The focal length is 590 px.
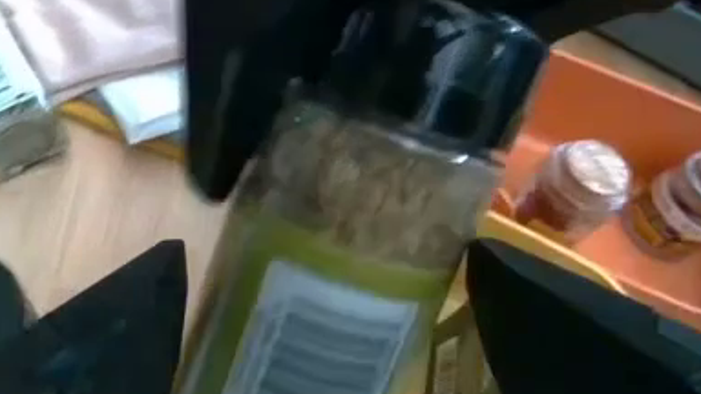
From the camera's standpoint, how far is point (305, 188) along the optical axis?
8.7 cm

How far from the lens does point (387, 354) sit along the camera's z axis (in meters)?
0.090

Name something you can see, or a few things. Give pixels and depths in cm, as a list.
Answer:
- black lid (464, 72): 8.9 cm

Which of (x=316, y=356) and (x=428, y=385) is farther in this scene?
(x=428, y=385)

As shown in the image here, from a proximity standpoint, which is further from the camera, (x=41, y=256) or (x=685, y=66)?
(x=685, y=66)

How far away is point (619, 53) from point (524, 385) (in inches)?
15.55

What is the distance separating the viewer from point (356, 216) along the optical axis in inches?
3.41

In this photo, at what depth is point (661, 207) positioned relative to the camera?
0.326 metres

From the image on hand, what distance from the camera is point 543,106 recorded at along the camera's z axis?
0.348 meters

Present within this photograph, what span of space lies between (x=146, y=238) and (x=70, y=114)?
0.278 ft

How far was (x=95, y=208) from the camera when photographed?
0.933ft

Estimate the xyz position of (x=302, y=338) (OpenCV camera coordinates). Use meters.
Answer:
(-0.007, 0.021, 0.088)

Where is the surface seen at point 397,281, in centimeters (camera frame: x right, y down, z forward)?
(0.6, 1.2, 8.7)

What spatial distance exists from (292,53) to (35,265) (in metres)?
0.225

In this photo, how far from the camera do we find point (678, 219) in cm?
32.0

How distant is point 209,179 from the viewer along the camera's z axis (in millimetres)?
108

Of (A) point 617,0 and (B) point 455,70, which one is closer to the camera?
(B) point 455,70

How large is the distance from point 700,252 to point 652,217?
0.037 meters
